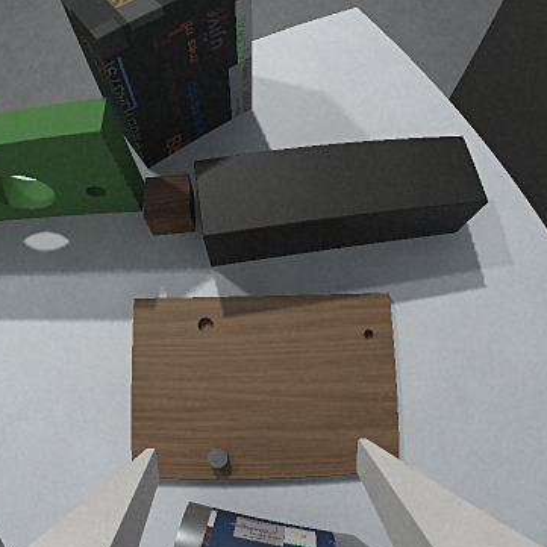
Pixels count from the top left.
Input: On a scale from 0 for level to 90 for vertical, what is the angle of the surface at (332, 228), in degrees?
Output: Roughly 90°
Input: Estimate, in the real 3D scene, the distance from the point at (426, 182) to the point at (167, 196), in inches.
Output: Roughly 7.0 inches
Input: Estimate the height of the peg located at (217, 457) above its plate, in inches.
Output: Roughly 0.4 inches
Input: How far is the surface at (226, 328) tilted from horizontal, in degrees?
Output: Roughly 0°
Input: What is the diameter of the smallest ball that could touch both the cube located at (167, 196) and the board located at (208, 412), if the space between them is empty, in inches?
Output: Roughly 2.0 inches
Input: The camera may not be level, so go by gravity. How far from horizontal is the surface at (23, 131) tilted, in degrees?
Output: Roughly 0°
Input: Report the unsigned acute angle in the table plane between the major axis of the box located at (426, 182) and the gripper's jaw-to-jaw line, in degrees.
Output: Roughly 6°
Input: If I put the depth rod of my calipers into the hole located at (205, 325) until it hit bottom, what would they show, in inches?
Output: Roughly 0.2 inches
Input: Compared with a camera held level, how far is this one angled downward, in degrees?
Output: Roughly 72°
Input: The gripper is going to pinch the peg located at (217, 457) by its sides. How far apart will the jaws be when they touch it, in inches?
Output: Roughly 0.5 inches
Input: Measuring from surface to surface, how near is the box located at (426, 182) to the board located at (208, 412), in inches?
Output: Roughly 1.0 inches
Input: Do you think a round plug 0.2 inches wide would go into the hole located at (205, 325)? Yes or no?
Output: Yes
